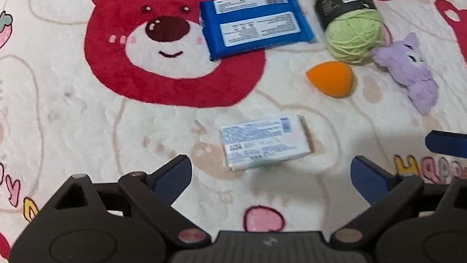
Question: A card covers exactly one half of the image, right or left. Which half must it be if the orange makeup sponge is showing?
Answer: left

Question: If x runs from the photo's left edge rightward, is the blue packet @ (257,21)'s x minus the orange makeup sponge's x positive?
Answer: no

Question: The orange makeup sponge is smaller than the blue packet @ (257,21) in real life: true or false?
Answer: true

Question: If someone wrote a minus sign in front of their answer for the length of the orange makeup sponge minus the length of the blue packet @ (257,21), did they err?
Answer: no

